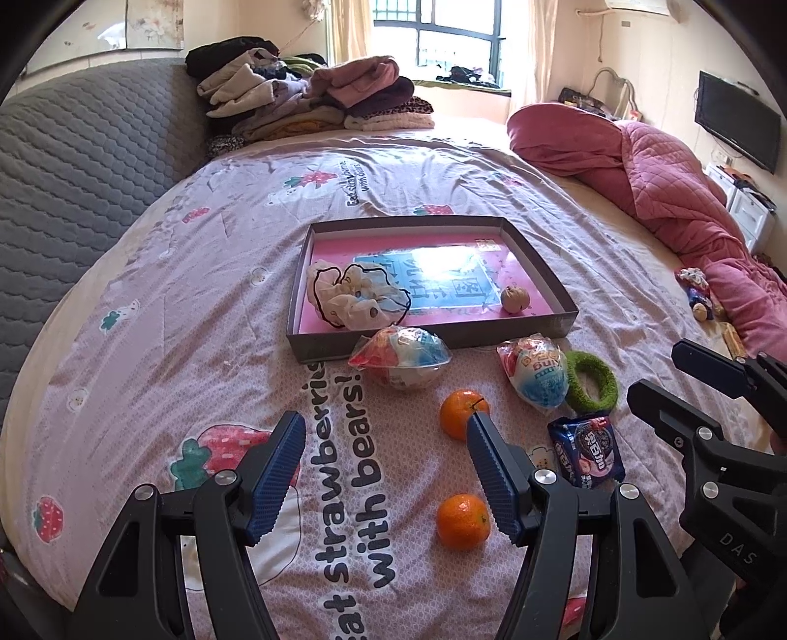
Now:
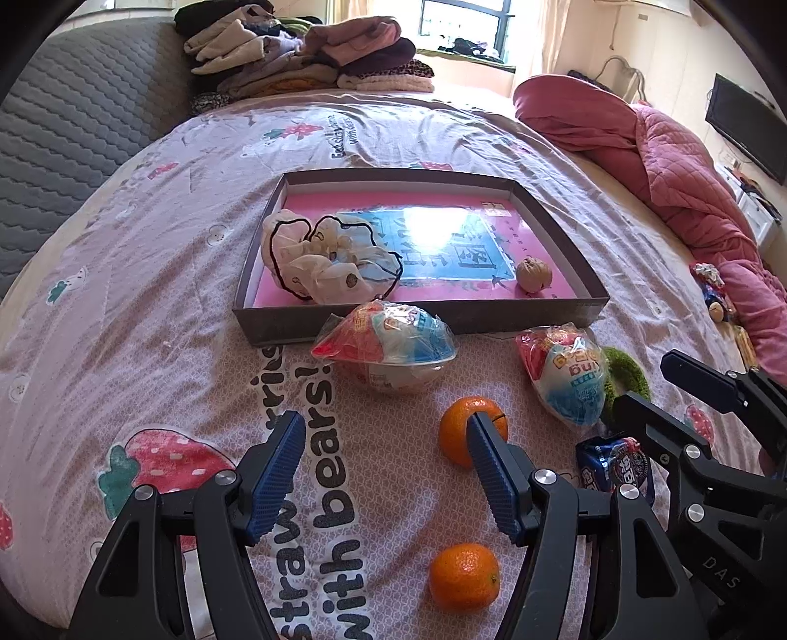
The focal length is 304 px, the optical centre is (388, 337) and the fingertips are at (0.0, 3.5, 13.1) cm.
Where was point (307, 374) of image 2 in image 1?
[344, 381]
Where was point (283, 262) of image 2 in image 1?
[323, 300]
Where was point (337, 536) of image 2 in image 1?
[368, 492]
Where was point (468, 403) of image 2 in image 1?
[459, 393]
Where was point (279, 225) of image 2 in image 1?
[318, 273]
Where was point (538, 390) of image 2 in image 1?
[513, 384]
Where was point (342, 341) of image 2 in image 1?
[369, 354]
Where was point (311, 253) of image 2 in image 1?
[342, 293]
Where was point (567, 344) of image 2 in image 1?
[532, 349]
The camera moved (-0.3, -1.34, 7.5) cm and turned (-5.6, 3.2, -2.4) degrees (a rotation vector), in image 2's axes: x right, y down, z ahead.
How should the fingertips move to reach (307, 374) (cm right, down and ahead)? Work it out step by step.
In image 1: (344, 381)
Lens distortion: small
With the camera's turn undone = (344, 381) rotated by (5.6, -3.2, 2.4) degrees = (326, 349)
Parallax in y = 349 − 374 = -25 px
Pixels from centre = 349 − 337 = 12 px
Depth = (focal length × move down − pixels from centre × move ahead) / parallax = (304 × (-1.34) − 12 × 7.5) / (-25) = (-407.36 − 90) / (-25) = -497.36 / (-25) = 19.9 cm
Right of the camera ≈ -5.5 cm
Down from the camera ≈ 2.5 cm
From the fingertips = (right, down, depth) − fingertips = (-5.5, 2.5, 19.9) − (0.0, 3.5, 13.1) = (-5.5, -1.0, 6.8) cm
Between the fingers? no
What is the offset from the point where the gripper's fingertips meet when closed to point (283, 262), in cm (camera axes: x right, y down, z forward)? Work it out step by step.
In image 1: (323, 300)
Lens distortion: too large to triangulate
Depth ≈ 18.4 cm
Right of the camera ≈ -6.8 cm
Down from the camera ≈ -4.9 cm
From the fingertips = (right, down, depth) − fingertips = (-6.8, -4.9, 18.4) − (0.0, 3.5, 13.1) = (-6.8, -8.4, 5.3) cm
Between the fingers? no
